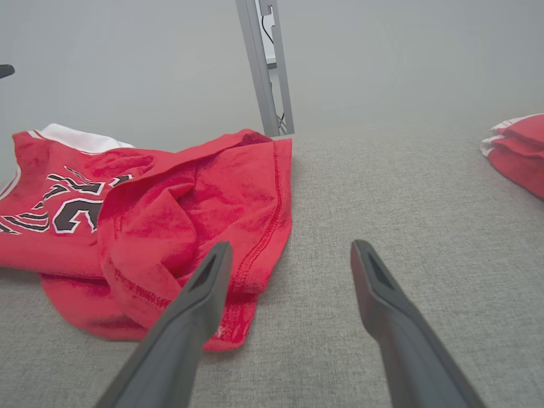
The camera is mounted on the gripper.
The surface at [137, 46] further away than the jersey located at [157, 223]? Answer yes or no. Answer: yes
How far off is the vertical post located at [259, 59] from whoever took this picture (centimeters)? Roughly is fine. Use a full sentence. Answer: From the viewpoint of this photo, the vertical post located at [259, 59] is 62 centimeters away.
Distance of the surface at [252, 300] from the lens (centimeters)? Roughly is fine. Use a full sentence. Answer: The surface at [252, 300] sits 16 centimeters from the camera.
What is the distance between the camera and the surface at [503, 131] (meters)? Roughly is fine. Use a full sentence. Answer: In this image, the depth of the surface at [503, 131] is roughly 0.25 meters.
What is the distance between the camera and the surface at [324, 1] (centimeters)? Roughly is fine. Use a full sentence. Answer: The camera sees the surface at [324, 1] at a depth of 56 centimeters.
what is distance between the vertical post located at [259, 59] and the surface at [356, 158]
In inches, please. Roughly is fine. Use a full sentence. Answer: The estimated distance from the surface at [356, 158] to the vertical post located at [259, 59] is 17 inches.
